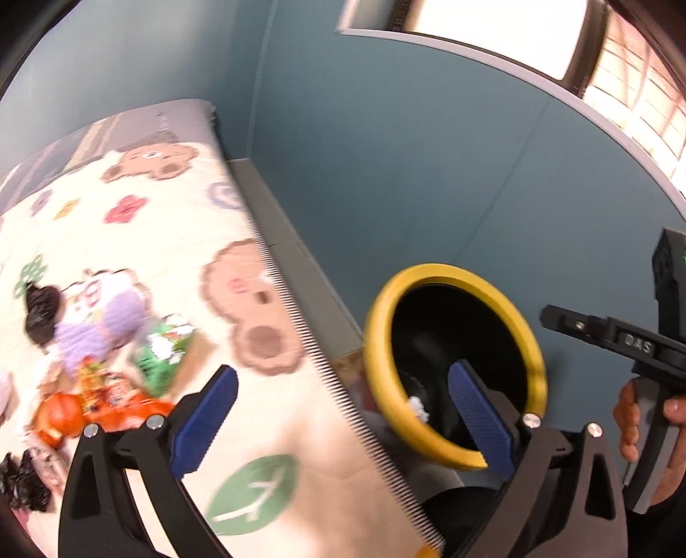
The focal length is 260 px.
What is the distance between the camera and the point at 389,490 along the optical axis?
0.179 metres

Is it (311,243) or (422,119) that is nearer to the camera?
(422,119)

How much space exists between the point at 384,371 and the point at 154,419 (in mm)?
204

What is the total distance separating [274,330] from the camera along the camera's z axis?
266mm

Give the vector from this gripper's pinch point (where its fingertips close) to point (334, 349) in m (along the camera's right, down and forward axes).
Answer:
(-0.029, 0.154, 0.728)

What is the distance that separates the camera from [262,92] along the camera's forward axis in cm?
111.0

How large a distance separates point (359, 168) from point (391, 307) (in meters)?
0.532

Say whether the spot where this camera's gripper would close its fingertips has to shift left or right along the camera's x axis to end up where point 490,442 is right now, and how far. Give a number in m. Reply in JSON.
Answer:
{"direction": "right", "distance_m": 0.050}

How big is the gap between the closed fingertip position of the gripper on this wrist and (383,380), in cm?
11.7

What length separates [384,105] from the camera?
1.721 ft

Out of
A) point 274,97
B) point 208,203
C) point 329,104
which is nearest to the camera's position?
point 208,203

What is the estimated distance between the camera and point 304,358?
0.259 metres

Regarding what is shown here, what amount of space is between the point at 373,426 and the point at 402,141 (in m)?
0.569

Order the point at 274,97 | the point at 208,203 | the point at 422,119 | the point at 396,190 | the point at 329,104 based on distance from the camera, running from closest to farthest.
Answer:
the point at 208,203 → the point at 422,119 → the point at 396,190 → the point at 329,104 → the point at 274,97

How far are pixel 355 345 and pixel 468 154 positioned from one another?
677mm

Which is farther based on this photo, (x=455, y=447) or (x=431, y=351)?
(x=431, y=351)

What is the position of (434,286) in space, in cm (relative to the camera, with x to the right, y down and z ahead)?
(13.1, -0.7, 36.0)

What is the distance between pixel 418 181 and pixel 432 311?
0.303m

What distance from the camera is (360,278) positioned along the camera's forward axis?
820 mm

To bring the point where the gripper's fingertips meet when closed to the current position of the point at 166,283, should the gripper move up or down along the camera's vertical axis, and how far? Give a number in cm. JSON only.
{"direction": "up", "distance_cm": 4.5}

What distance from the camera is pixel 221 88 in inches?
40.88

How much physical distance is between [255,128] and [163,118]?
27.72 inches

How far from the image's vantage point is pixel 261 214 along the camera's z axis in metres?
1.180

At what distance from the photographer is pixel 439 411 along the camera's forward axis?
17.68 inches

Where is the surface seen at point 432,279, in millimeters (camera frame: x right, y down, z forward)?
(124, -17, 350)

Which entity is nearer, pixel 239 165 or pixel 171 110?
pixel 171 110

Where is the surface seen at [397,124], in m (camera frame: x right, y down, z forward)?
(0.127, -0.390, 0.514)
